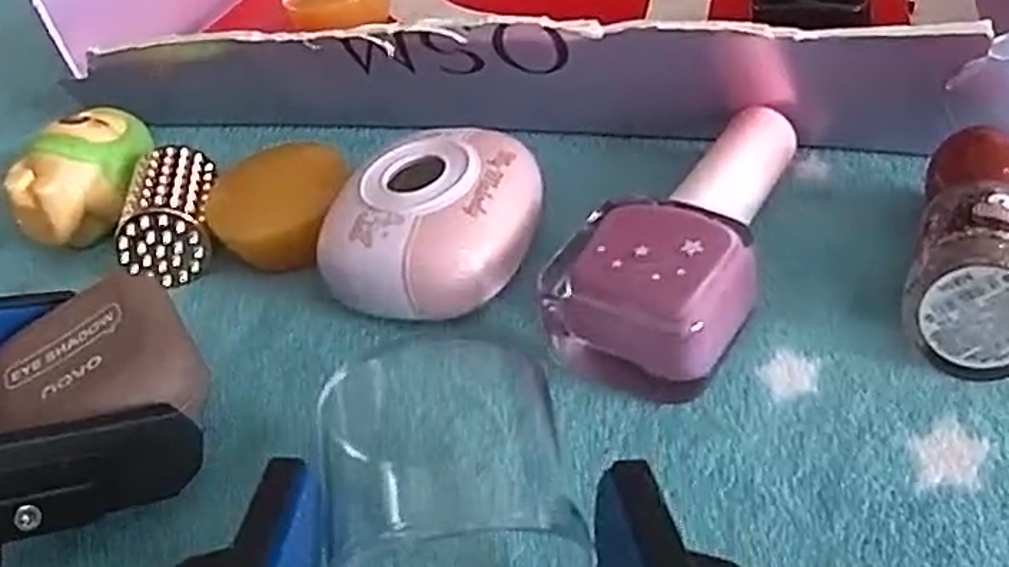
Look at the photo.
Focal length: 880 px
**Question:** If the arm must approach the red-capped jar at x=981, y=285 from the side without crossing over the pink nail polish bottle at x=647, y=298 in the image, should it come from the left or right?
1: right
2: left
**Answer:** 1: right

**Question:** In Hebrew reading order, which of the pink nail polish bottle at x=647, y=298 or the red-capped jar would be read first?
1: the red-capped jar
2: the pink nail polish bottle
**Answer:** 1: the red-capped jar

